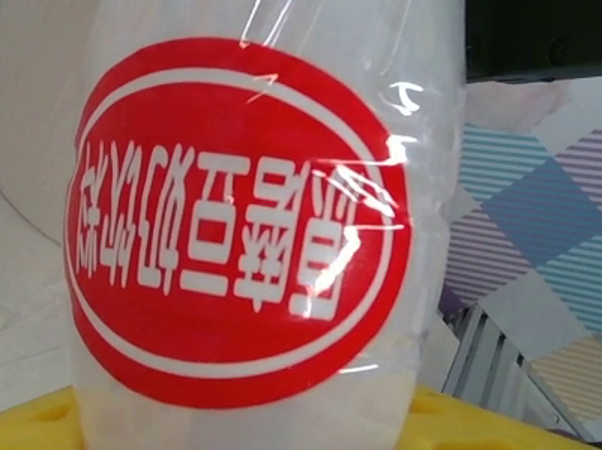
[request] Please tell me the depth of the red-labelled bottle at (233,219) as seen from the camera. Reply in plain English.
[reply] In this image, the depth of the red-labelled bottle at (233,219) is roughly 5.6 centimeters.
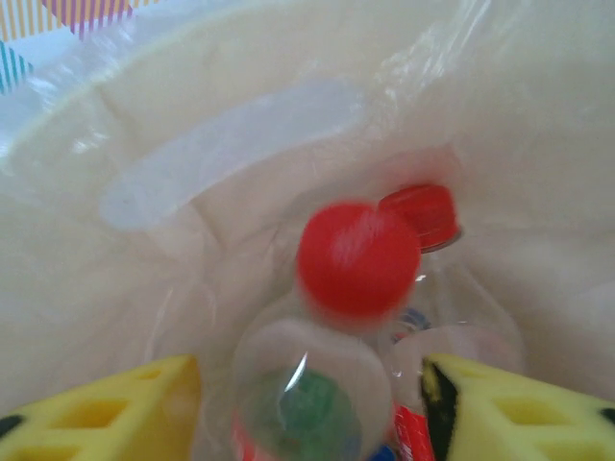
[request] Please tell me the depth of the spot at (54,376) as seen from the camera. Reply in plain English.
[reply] In this image, the depth of the spot at (54,376) is roughly 12.6 centimeters.
